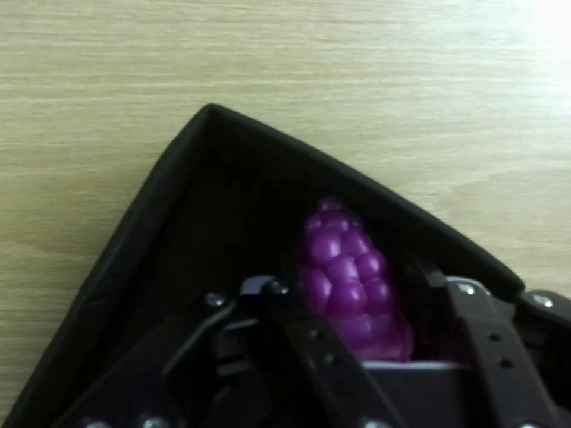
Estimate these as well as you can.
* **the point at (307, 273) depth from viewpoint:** 15.3 centimetres
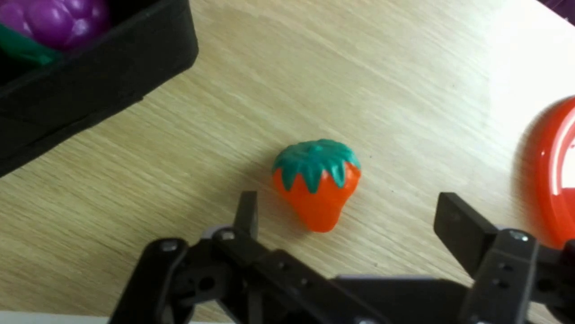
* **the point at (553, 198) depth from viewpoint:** 21.7 centimetres
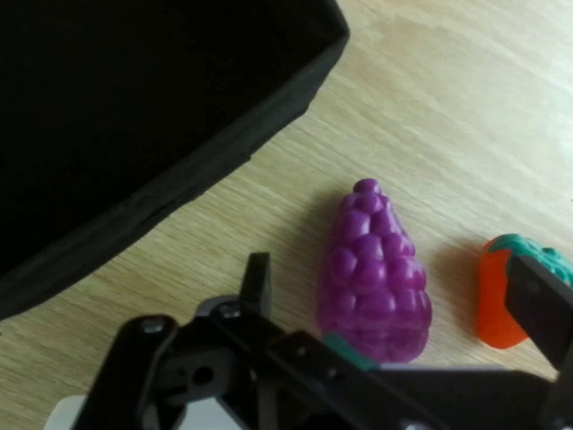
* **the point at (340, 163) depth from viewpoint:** 19.4 centimetres
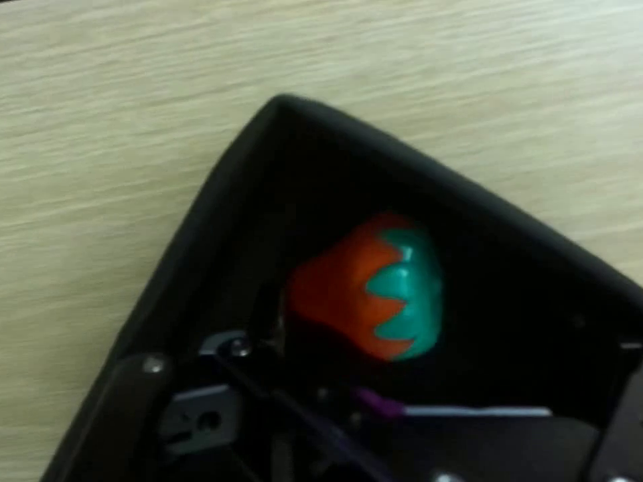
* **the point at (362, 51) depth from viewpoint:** 17.1 centimetres
